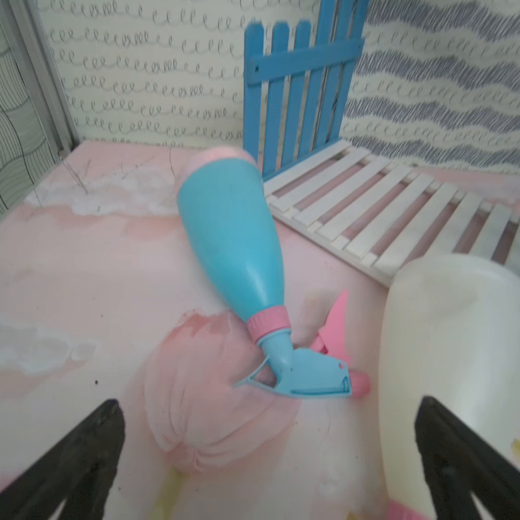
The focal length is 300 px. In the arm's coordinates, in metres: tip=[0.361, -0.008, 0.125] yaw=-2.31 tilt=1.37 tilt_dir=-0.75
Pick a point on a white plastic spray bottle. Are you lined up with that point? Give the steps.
White plastic spray bottle: pixel (455, 354)
Going straight down, the gripper lands at: (260, 512)
Gap right in the image ≈ 0.104 m
Gap up in the image ≈ 0.050 m
Image right, in the arm's axes = (cos(yaw), sin(yaw)) = (cos(-2.31), sin(-2.31)) = (-0.674, -0.739)
Image up, in the arm's axes = (-sin(yaw), cos(yaw)) = (0.739, -0.674)
Move = gap right * image right + gap up * image up = 0.104 * (-0.674, -0.739) + 0.050 * (0.739, -0.674) = (-0.033, -0.111) m
Goal = tip + move = (0.361, -0.008) + (-0.033, -0.111) = (0.328, -0.119) m
Length of the move = sqrt((-0.033)^2 + (-0.111)^2) = 0.116 m
Lined up (within 0.02 m)? 0.116 >= 0.02, so no
